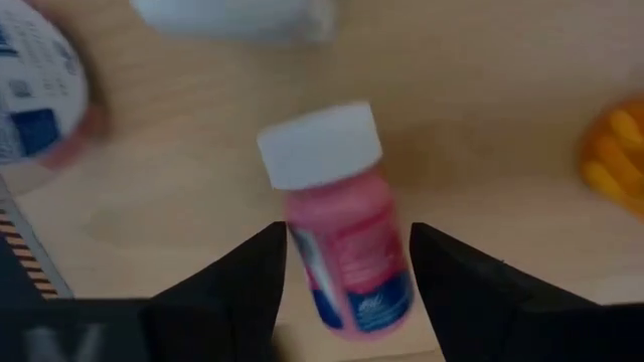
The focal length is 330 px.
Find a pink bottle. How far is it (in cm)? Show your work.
Position in the image: (320, 150)
Opposite edges: (294, 240), (394, 210)
Apparent span = √((394 − 294)² + (240 − 210)²) = 104 px
True span ≈ 3.3 cm
Distance from the camera = focal length × true span / apparent span = 330 × 3.3 / 104 = 10.5 cm
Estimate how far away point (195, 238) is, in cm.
15.1
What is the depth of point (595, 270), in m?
0.126
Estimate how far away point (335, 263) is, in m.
0.099
